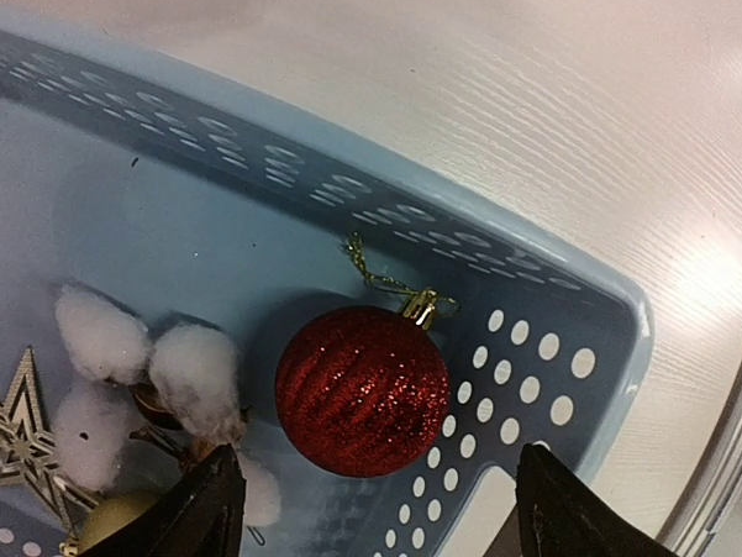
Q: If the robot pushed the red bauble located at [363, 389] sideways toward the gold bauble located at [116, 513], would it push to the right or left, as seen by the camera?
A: left
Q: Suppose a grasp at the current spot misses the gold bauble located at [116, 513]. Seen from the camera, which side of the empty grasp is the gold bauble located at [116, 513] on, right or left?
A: left
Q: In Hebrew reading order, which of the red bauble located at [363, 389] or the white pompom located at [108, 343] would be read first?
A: the red bauble
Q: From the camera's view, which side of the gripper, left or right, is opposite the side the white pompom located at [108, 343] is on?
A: right
